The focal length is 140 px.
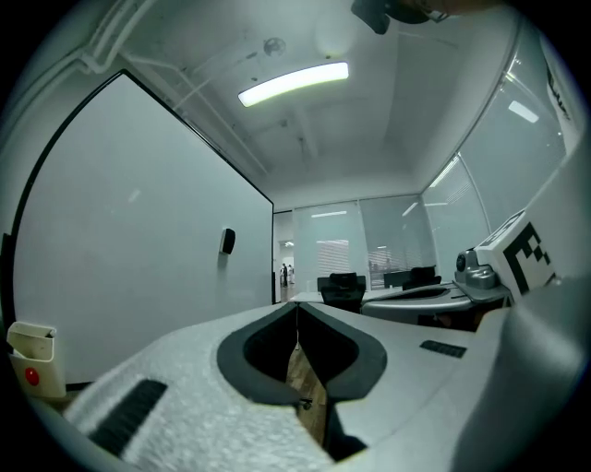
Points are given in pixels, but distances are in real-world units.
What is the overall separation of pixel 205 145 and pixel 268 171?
3.016 m

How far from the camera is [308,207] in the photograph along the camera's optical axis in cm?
268.4

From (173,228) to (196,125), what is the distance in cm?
236.5

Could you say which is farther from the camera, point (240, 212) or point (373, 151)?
point (373, 151)

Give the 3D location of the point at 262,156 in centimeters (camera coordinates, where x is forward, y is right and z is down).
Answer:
(280.4, -73.3, -177.4)

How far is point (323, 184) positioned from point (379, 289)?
2188 millimetres

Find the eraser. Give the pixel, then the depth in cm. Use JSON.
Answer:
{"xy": [227, 241], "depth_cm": 56.7}

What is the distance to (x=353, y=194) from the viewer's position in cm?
246.6

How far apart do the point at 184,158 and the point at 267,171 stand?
3126mm

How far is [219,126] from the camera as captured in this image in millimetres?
1866

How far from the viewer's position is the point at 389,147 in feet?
7.839

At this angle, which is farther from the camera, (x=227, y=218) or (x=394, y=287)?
(x=394, y=287)

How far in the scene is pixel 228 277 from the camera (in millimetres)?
585

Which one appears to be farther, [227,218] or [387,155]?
[387,155]

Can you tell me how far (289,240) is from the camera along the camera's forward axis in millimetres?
2827

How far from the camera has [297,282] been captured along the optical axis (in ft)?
7.962

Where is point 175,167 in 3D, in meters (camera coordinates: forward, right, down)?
(0.374, -0.425, -0.245)

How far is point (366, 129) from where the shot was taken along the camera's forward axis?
2126mm
